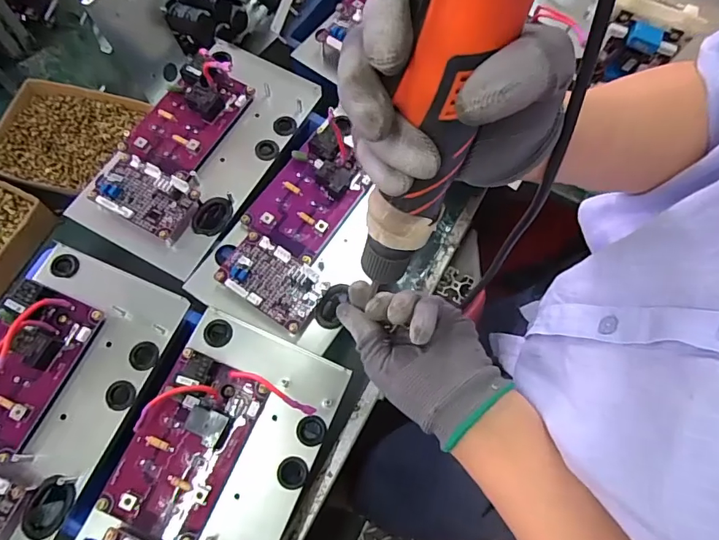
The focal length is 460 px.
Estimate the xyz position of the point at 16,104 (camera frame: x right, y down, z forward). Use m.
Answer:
(-0.432, -0.209, 0.583)

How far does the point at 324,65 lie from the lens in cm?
55.7

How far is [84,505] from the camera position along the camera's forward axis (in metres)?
0.381

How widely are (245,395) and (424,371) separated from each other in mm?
172

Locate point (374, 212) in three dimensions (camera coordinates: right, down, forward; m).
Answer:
(0.008, -0.032, 0.256)

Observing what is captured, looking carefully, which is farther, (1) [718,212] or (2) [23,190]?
(2) [23,190]

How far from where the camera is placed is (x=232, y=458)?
1.268 ft

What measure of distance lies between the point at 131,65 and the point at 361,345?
1.892ft

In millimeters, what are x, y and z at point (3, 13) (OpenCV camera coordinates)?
(-465, -335, 604)

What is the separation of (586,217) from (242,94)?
37.1cm

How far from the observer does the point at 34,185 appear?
541mm

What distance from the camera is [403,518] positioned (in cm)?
107.0

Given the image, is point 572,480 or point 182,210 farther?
point 182,210

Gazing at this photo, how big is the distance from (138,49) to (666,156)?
66.3 cm

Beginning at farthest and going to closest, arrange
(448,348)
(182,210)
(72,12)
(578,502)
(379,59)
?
(72,12)
(182,210)
(448,348)
(578,502)
(379,59)

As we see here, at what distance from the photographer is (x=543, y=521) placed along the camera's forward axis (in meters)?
0.284

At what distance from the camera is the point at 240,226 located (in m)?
0.470

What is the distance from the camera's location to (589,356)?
298mm

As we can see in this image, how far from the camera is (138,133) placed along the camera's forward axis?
483 millimetres

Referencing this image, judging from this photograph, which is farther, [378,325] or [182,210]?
[182,210]

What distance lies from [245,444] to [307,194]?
24.4 centimetres

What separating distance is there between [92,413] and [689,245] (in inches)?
18.36

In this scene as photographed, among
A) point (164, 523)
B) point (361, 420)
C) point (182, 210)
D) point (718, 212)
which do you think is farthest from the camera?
point (361, 420)
